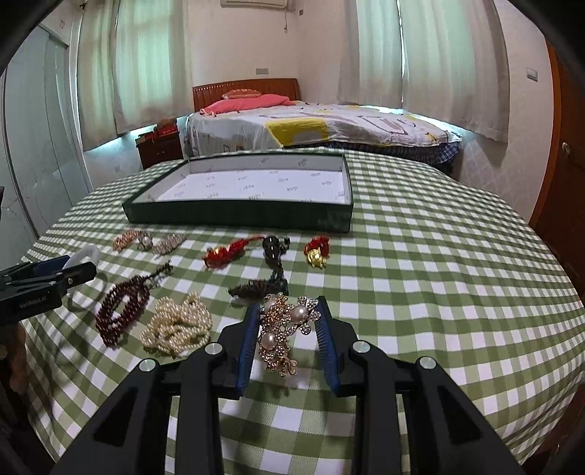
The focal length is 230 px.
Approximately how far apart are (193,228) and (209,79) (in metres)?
2.70

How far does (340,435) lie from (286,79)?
324.0cm

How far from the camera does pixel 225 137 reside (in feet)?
3.00

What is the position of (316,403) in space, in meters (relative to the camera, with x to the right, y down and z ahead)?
(0.018, 0.089, 0.107)

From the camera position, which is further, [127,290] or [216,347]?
[127,290]

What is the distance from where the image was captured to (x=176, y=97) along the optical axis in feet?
5.89

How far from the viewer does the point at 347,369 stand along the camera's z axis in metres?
0.07

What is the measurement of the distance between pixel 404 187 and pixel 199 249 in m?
0.34

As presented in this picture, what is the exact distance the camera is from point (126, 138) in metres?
1.79

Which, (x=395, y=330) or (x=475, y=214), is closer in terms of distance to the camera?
(x=395, y=330)

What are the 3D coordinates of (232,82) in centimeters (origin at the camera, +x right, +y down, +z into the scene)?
(-62.4, -199.0, 204.5)

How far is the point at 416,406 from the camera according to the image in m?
0.05

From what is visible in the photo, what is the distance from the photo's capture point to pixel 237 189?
347 millimetres

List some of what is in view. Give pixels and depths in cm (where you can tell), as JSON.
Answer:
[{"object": "nightstand", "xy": [161, 148], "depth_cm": 181.8}, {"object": "gold pearl brooch", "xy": [283, 329], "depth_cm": 12.0}, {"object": "pearl strand", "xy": [179, 325]}, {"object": "bed", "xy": [310, 124], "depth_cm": 64.1}, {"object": "round table", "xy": [438, 292], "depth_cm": 16.2}, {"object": "black tassel pendant", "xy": [274, 263], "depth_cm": 20.5}]

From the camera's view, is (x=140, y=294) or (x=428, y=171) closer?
(x=140, y=294)

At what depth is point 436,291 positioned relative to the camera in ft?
0.54

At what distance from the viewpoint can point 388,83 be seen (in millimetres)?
1298

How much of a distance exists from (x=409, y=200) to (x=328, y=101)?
2.48 metres
